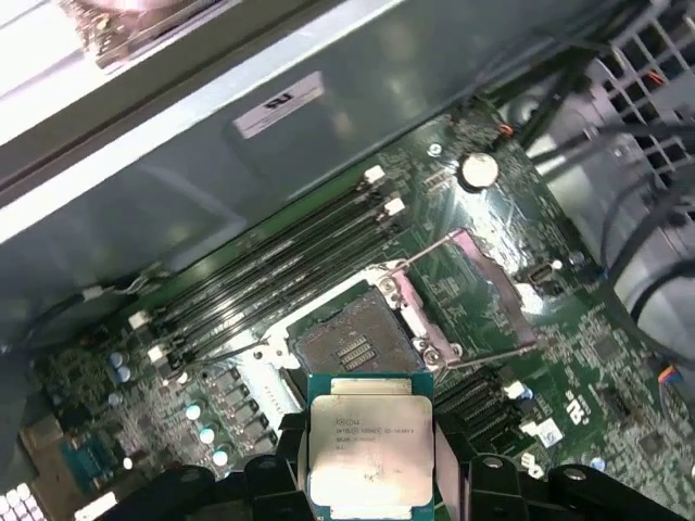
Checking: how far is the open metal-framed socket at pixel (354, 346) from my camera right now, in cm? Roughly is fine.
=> 24 cm
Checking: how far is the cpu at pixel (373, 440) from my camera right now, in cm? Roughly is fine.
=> 14 cm
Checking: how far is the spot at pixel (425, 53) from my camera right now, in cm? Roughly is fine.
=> 16 cm
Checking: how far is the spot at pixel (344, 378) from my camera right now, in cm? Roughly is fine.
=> 15 cm
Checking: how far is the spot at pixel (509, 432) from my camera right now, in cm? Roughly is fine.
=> 23 cm
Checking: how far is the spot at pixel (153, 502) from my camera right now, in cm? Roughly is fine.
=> 9 cm
